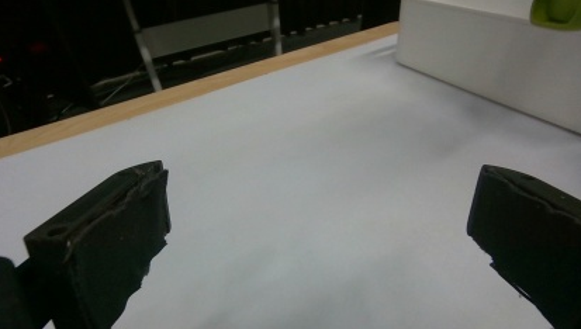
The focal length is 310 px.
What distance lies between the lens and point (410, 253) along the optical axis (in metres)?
0.216

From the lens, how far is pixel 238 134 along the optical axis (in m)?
0.340

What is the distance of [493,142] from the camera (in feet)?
0.998

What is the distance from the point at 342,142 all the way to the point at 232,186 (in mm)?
121

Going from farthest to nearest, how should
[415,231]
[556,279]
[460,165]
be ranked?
[460,165], [415,231], [556,279]

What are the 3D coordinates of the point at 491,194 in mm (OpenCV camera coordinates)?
(55, 8, 83)

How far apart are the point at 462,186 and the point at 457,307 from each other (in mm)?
112

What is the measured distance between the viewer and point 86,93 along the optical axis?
1.388 m

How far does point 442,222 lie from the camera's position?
0.769 ft

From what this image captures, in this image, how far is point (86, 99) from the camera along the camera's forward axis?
1.423m

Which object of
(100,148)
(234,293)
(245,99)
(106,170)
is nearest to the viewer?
(234,293)

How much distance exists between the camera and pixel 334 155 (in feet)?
0.992

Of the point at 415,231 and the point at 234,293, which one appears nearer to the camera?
the point at 234,293

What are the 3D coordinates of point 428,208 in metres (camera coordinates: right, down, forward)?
(0.111, 0.036, 0.245)

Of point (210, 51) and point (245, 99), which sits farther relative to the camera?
point (210, 51)

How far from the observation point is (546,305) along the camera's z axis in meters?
0.069

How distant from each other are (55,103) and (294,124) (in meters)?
1.895

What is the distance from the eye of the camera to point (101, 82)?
5.873 ft

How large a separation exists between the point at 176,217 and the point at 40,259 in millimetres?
206

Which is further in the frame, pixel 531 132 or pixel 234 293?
pixel 531 132

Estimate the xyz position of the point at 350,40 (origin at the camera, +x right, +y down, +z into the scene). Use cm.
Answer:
(11.8, -24.2, 59.2)

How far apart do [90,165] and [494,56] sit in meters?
0.448

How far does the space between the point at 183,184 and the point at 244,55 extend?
6.728 ft
